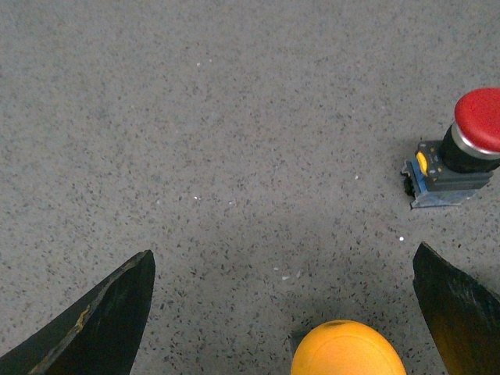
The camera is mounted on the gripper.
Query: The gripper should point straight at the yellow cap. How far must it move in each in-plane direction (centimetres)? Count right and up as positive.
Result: (+2.4, -2.7)
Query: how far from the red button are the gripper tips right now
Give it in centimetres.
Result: 11.9
